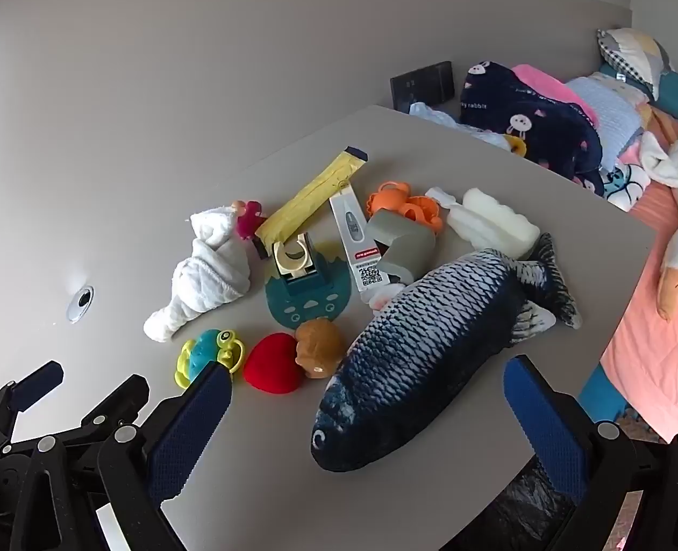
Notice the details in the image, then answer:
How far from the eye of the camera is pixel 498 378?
0.207 m

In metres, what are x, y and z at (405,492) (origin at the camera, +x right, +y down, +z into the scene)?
(0.039, 0.140, 0.175)

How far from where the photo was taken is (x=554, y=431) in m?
0.065

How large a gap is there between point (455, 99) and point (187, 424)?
0.763 m

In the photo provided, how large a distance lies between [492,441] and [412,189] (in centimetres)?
27.5

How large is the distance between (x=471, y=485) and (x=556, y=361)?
11.0 cm

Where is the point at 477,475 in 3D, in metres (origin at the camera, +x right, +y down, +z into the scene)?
(0.086, 0.130, 0.170)

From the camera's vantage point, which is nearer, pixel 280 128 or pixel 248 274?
pixel 248 274

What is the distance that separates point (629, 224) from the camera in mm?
253

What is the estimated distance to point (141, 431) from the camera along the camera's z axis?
0.067 metres

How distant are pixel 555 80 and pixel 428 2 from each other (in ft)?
1.041

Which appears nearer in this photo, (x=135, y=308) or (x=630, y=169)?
(x=135, y=308)

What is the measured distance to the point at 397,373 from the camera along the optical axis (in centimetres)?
18.3

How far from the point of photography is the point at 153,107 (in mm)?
345

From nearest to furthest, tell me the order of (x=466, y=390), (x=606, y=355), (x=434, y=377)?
(x=434, y=377) < (x=466, y=390) < (x=606, y=355)

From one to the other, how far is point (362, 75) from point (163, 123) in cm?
33.6

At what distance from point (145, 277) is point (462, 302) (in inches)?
14.56

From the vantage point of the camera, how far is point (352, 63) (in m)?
0.470

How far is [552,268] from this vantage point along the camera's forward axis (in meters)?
0.225

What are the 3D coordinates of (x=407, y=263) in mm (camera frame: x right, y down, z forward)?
(52, -9, 248)

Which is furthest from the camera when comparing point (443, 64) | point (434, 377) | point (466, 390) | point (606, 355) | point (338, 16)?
point (606, 355)

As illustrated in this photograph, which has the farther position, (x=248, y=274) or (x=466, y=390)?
(x=248, y=274)

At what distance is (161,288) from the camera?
1.148ft
